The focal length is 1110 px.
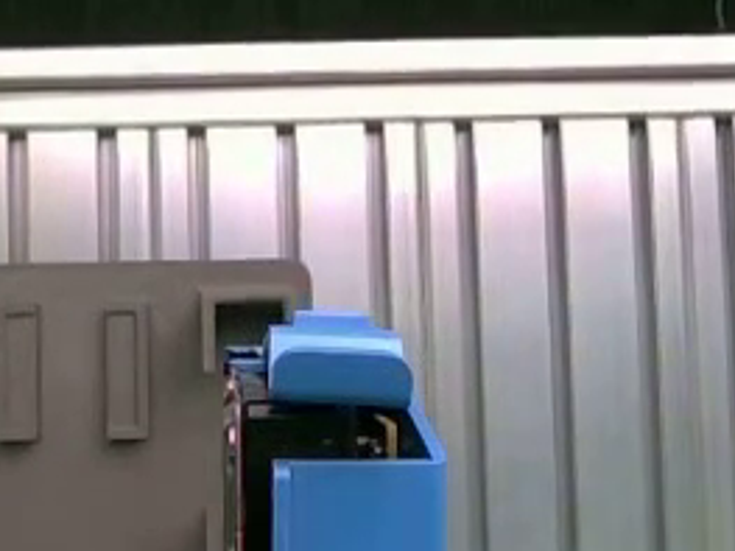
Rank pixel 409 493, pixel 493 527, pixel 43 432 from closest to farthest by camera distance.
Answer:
pixel 409 493 → pixel 43 432 → pixel 493 527

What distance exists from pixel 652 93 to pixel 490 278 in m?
0.111

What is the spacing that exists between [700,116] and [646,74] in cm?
3.0

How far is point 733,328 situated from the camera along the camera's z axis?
51.4 centimetres

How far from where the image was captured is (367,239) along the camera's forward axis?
49.3cm

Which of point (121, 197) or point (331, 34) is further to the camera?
point (331, 34)

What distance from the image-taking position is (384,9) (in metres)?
1.309

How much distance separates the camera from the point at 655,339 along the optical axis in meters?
0.509

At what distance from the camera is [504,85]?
0.503 metres

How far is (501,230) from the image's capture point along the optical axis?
1.644ft

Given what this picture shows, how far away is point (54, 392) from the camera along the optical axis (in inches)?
18.15

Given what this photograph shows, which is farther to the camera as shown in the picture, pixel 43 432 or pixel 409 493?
pixel 43 432

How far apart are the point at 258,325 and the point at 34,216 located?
10.9 centimetres

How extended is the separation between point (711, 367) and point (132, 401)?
0.257m

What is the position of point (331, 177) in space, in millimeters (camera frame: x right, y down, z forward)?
(-17, -43, 492)

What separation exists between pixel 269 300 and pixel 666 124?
19.9 centimetres

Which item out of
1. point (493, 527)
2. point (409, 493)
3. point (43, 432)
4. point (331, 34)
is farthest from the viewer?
point (331, 34)

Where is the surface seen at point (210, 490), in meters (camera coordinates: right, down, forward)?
(-0.067, 0.092, 0.471)

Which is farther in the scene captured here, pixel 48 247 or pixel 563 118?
pixel 563 118

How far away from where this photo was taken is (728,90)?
51.4 cm

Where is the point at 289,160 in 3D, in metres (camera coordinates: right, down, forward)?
(-0.035, -0.051, 0.492)

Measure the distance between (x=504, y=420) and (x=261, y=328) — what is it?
0.116 m

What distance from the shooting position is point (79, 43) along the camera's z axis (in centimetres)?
126.1
